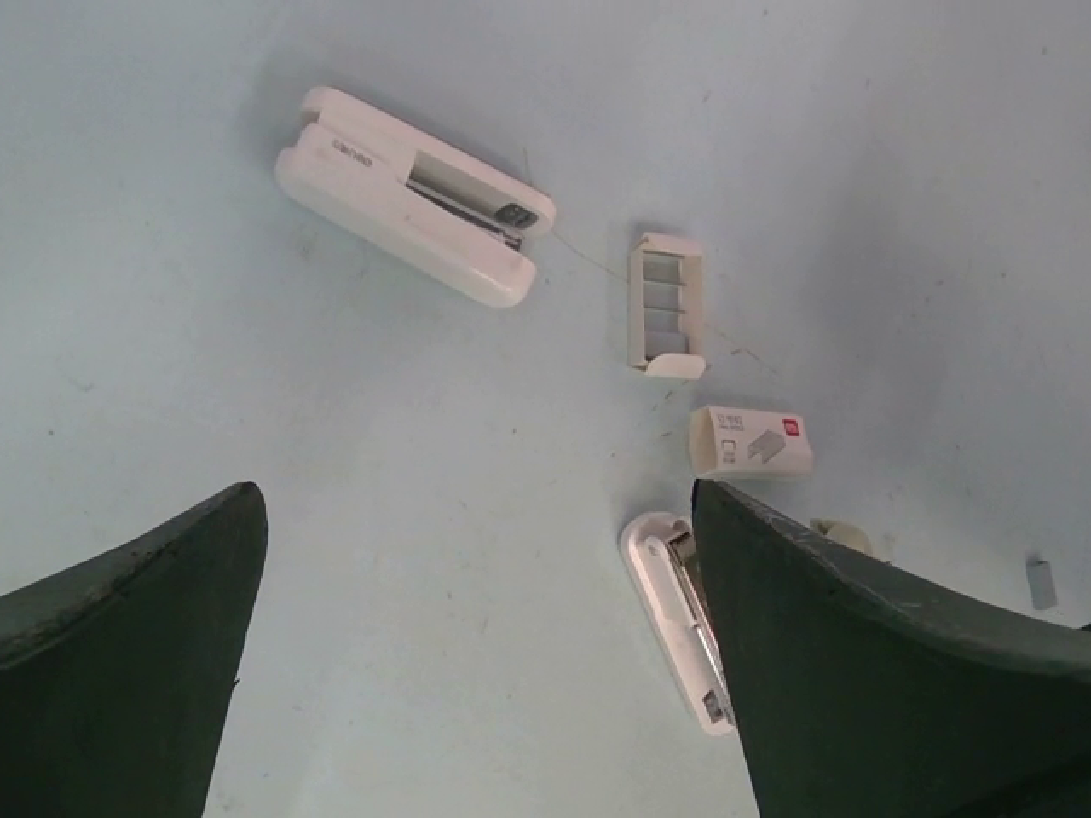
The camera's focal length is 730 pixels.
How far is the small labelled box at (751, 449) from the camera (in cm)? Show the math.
True size ≈ 3.0 cm
Edges: (751, 411), (751, 478)
Size in pixels = 478 − 411 = 67 px
Distance = focal length × true size ÷ size in pixels = 730 × 3.0 ÷ 67 = 32.7 cm
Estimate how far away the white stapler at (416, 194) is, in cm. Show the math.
True size ≈ 4.5 cm
Edges: (387, 251), (443, 144)
Size in pixels = √((443 − 387)² + (251 − 144)²) = 121 px
Distance = focal length × true size ÷ size in pixels = 730 × 4.5 ÷ 121 = 27.1 cm
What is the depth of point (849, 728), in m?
0.086
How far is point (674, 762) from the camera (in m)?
0.327
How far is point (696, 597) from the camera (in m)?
0.317
